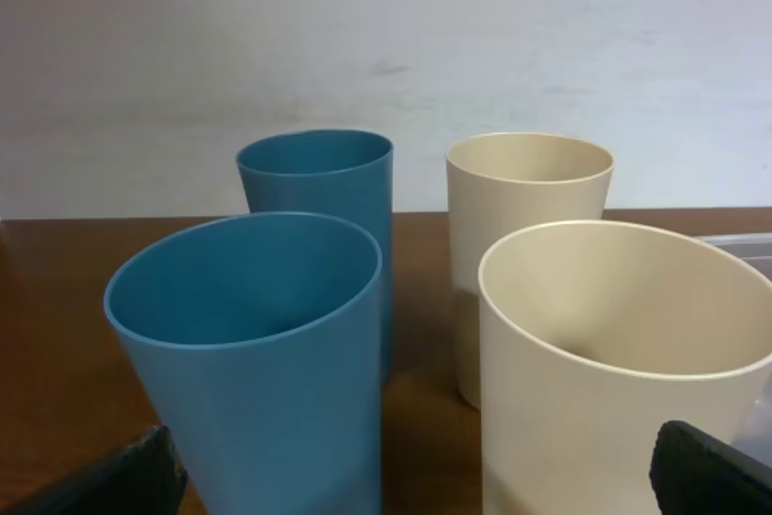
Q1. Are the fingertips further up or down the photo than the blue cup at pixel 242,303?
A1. down

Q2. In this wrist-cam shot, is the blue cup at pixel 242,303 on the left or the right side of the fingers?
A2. left

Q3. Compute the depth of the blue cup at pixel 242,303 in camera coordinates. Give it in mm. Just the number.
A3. 209

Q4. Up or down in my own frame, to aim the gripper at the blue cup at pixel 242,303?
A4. down

